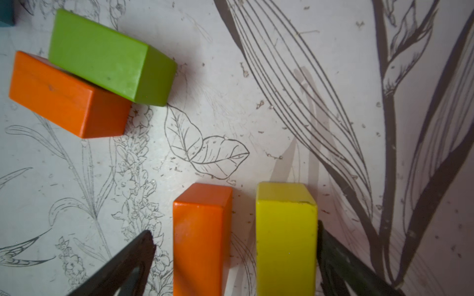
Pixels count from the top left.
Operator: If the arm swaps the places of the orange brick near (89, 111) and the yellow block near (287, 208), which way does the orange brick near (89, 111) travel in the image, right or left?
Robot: Right.
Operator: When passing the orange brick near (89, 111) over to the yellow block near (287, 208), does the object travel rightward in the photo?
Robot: Yes.
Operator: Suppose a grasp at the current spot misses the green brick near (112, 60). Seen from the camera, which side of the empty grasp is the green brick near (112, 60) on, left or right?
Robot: Left.
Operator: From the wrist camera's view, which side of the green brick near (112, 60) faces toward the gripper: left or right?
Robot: Right.
